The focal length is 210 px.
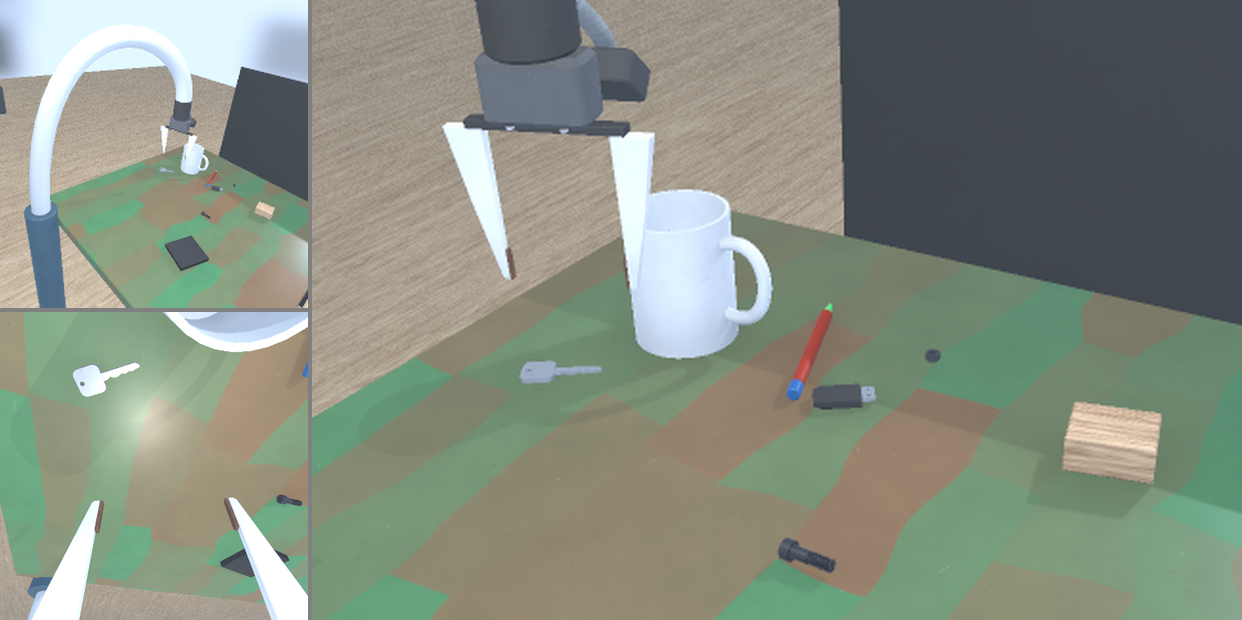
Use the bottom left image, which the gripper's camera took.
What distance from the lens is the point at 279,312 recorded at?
0.303 ft

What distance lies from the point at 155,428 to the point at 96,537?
223mm

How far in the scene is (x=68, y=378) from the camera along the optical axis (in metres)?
0.179

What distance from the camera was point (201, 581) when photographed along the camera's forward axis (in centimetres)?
46.1

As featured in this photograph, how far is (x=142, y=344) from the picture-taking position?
166 mm

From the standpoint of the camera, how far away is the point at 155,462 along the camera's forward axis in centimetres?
24.3

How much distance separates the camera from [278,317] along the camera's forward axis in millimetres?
90

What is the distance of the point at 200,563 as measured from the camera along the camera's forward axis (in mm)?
408

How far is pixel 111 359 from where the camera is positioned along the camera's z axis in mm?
172

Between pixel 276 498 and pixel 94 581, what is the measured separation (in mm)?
398

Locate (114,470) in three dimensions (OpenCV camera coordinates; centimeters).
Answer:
(-4.8, 0.5, 24.9)

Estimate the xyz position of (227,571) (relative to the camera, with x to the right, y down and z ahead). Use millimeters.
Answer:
(149, 216, 433)

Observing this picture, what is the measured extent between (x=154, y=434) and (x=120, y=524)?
168 mm

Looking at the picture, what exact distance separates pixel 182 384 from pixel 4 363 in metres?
0.153

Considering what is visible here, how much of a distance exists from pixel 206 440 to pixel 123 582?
387 mm

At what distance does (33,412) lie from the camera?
19.8 cm

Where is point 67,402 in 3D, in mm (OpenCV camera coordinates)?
(-82, -60, 193)
